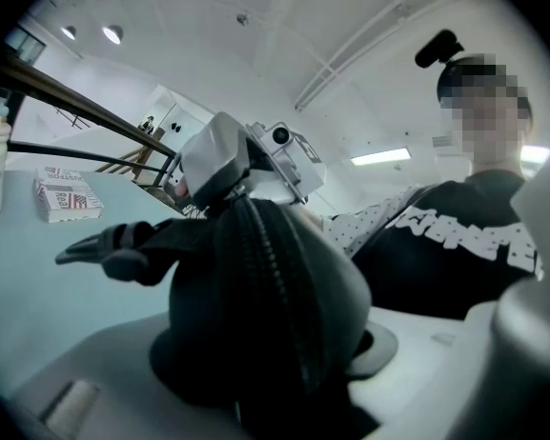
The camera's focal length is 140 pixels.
Check which of point 264,107 and point 329,195 is farther from the camera. Answer: Point 329,195
Do you think point 404,177 or point 165,133 is closer to the camera? Answer: Point 404,177
Tell me how far into the scene point 270,124 sits, measured from the camera. Answer: 2.96m
please estimate depth for point 214,110 Answer: 2.66m
I want to know how far point 388,175 is from the camera. Answer: 2.71m
Please compute the straight-line distance between point 214,110 and point 165,133. Answer: 2.67m
